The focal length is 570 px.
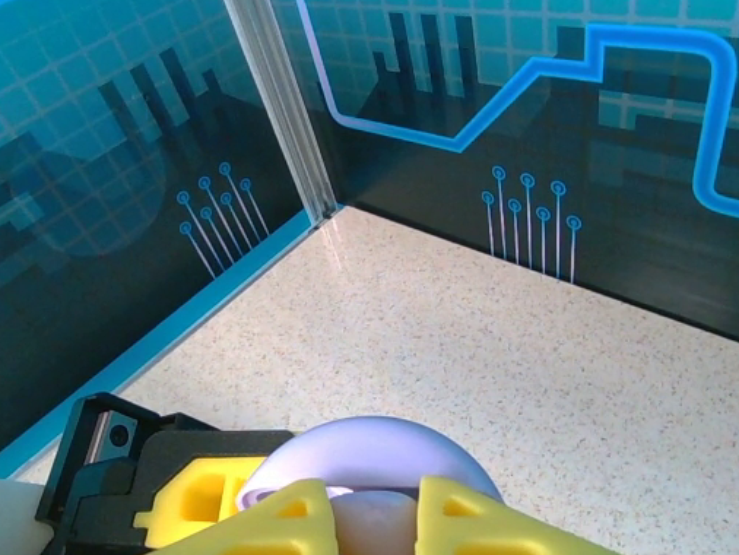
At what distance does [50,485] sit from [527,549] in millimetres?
126

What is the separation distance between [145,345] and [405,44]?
0.514m

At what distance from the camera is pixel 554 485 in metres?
0.497

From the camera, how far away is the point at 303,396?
0.638 m

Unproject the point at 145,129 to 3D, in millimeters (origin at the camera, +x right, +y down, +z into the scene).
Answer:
(-277, -182, 709)

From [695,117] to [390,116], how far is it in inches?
13.90

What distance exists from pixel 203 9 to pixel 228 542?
2.502ft

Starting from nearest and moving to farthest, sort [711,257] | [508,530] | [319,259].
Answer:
[508,530], [711,257], [319,259]

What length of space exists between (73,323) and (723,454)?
2.384ft

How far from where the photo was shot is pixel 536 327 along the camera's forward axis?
2.079 ft

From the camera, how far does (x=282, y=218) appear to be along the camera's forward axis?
91.5 centimetres

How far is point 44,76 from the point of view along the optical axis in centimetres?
61.3

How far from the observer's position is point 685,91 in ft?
1.504

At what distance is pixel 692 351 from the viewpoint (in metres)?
0.565

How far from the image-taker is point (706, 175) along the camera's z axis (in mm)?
488

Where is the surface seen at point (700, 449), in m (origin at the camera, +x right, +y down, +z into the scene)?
(0.289, 0.150, 0.490)

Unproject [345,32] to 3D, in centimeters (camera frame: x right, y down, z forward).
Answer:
(-2.9, -28.7, 68.1)

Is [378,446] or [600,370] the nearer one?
[378,446]

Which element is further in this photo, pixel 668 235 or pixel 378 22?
pixel 378 22

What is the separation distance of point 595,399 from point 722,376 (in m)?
0.120

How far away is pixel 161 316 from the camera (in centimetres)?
80.9

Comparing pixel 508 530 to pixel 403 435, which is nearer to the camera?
pixel 508 530

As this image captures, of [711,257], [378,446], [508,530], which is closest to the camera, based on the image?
[508,530]
